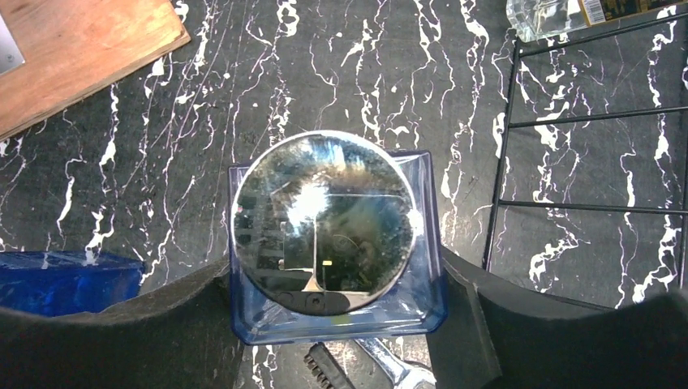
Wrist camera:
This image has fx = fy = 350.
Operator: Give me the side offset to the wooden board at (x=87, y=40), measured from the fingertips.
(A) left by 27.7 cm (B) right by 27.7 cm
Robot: (A)
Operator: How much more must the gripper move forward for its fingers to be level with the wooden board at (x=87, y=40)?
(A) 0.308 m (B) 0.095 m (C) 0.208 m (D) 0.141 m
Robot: (A)
